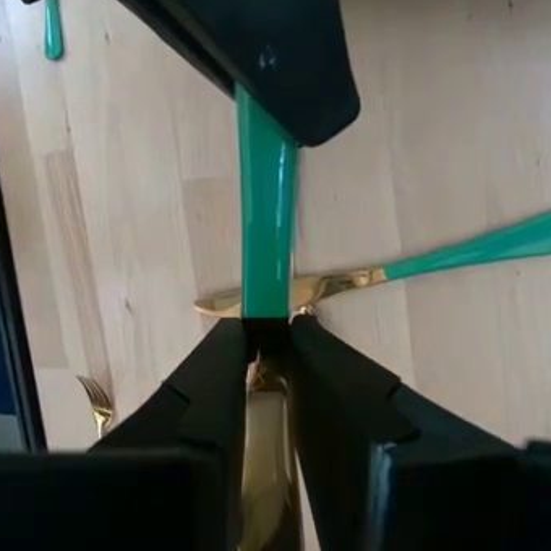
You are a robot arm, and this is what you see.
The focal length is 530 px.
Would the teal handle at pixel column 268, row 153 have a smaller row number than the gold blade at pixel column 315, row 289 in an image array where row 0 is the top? yes
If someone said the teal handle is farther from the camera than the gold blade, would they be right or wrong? wrong
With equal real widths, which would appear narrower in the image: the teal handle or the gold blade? the gold blade
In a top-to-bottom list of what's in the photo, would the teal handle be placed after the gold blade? no
